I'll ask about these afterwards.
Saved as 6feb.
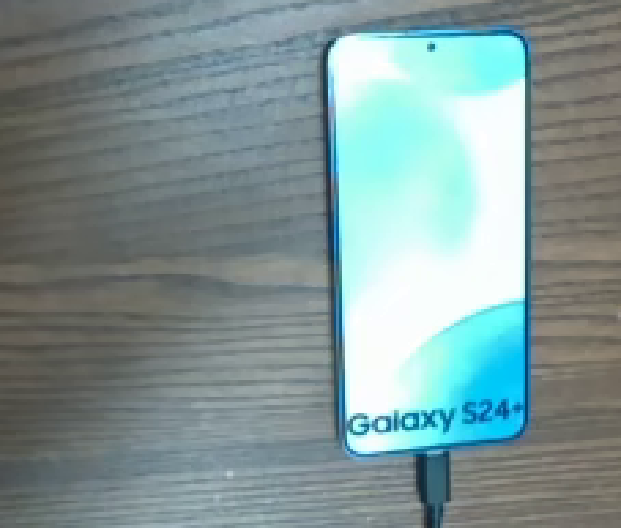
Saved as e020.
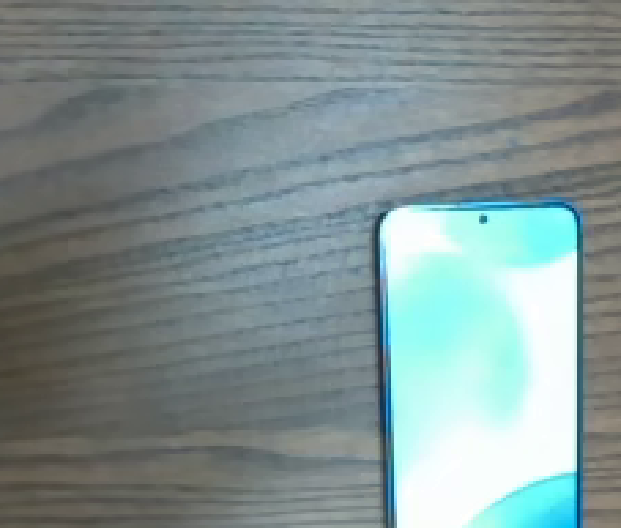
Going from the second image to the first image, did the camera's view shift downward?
yes
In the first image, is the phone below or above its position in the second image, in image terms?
above
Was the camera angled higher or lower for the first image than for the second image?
lower
